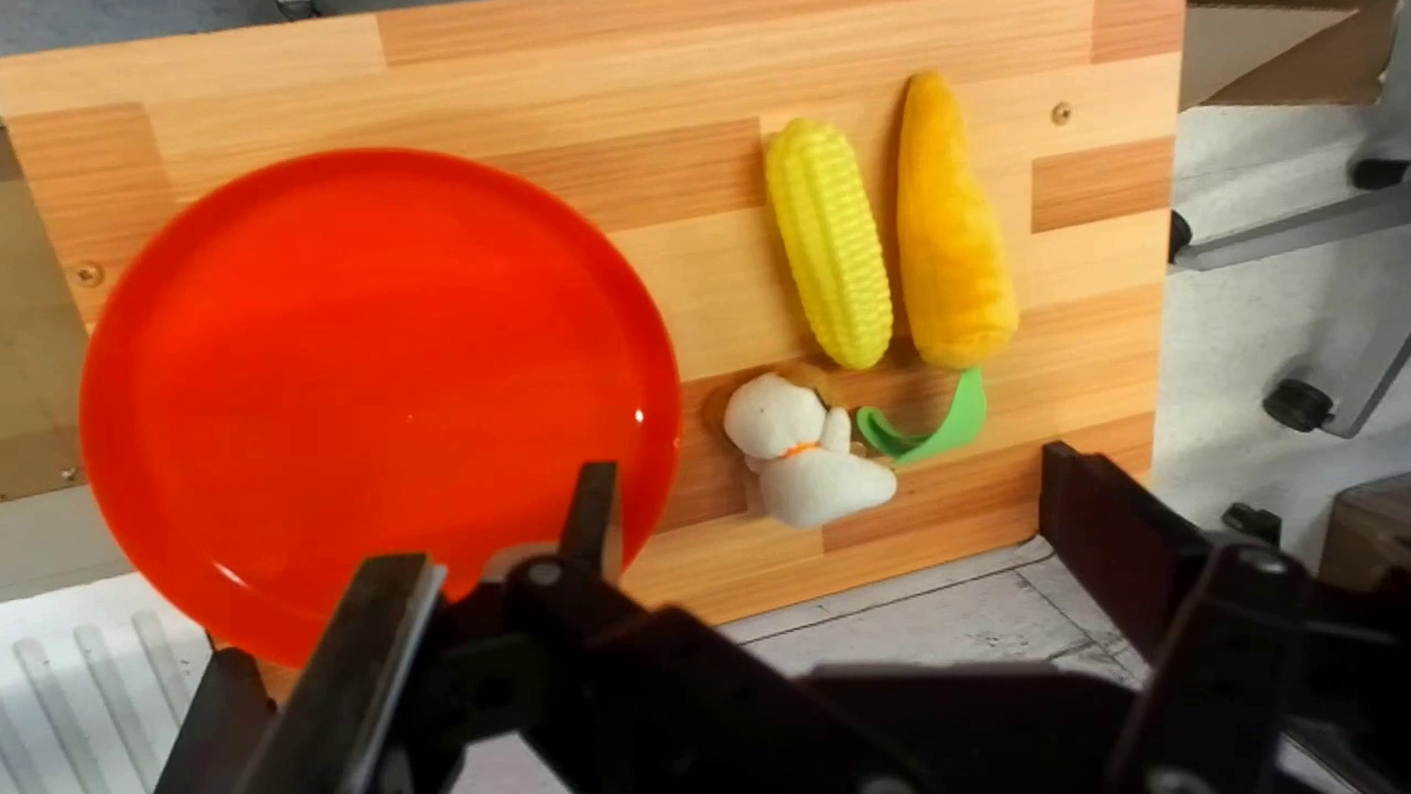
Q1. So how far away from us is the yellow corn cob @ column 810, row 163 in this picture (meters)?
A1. 0.271 m

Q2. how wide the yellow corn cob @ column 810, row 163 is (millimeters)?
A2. 31 mm

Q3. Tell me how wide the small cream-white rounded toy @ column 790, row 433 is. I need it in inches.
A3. 1.6 in

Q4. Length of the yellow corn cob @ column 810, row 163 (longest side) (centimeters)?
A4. 9.0 cm

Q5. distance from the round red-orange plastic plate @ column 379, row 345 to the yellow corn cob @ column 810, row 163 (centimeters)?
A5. 15.8 cm

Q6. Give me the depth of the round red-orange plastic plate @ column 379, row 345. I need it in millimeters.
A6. 275 mm

